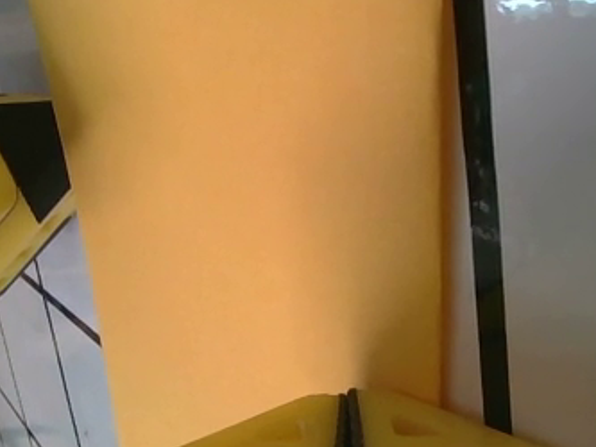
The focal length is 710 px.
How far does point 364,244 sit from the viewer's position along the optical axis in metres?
0.085

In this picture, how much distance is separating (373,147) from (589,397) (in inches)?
1.34

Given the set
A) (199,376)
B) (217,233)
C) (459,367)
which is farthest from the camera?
(199,376)

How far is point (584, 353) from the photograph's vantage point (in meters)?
0.067

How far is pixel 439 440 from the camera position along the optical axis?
76mm

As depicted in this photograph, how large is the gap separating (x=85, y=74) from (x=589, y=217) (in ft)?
0.326

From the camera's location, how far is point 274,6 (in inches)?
3.32

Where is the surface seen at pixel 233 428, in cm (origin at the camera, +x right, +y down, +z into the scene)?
(-0.7, 2.3, 8.1)

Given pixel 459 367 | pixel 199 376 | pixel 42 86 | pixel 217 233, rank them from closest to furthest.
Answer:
pixel 459 367 < pixel 217 233 < pixel 199 376 < pixel 42 86

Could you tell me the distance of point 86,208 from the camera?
153mm

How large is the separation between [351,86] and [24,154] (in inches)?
3.97

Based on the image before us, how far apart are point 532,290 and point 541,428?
1.6 cm

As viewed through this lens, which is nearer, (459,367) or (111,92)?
(459,367)

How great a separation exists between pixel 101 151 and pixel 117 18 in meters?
0.030

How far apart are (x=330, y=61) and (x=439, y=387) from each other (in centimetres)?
4.0

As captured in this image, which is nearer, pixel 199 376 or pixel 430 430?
pixel 430 430

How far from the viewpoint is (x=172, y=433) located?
0.155 metres

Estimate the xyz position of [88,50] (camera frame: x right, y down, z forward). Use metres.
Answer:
(-0.038, -0.031, 0.127)

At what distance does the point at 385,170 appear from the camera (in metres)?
0.078

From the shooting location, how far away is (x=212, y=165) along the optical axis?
0.354 feet

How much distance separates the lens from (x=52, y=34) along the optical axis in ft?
0.444

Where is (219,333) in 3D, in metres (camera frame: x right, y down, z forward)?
(-0.013, 0.019, 0.123)
